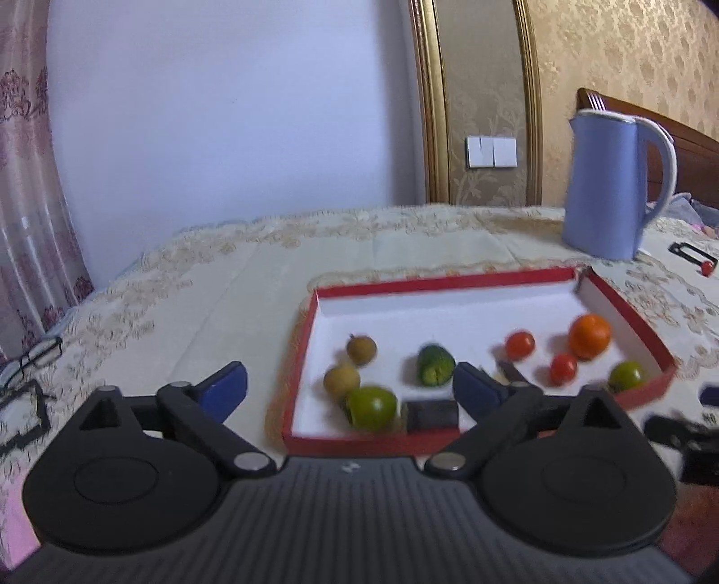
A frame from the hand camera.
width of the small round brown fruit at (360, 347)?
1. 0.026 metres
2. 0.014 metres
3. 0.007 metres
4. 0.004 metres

1

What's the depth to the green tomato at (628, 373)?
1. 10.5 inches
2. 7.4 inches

2

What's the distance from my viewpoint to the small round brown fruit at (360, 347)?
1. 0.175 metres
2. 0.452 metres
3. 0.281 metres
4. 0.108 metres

3

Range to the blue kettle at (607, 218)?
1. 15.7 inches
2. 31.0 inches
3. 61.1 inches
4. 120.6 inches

1

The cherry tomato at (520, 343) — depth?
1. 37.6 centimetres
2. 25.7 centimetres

2

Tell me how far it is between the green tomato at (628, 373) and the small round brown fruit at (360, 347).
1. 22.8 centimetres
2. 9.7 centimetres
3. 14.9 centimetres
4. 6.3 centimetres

1

